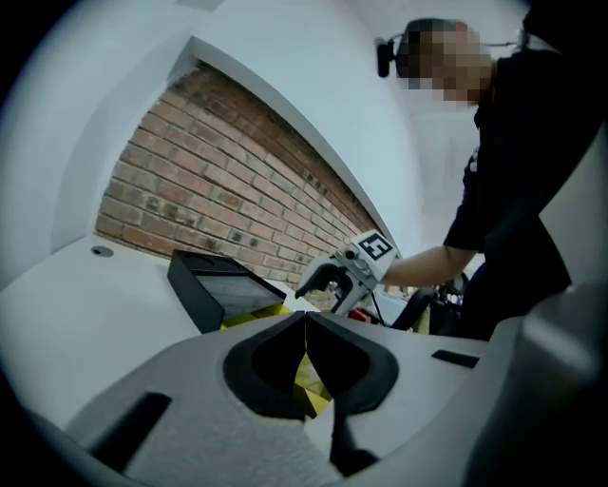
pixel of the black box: 214,284
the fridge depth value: Not in this picture.
